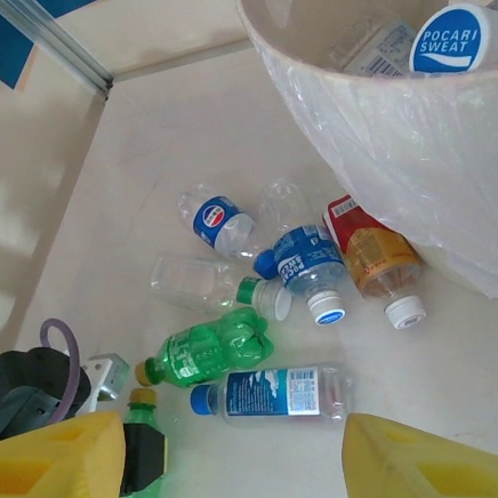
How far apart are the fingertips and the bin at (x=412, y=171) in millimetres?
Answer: Something like 123 millimetres.
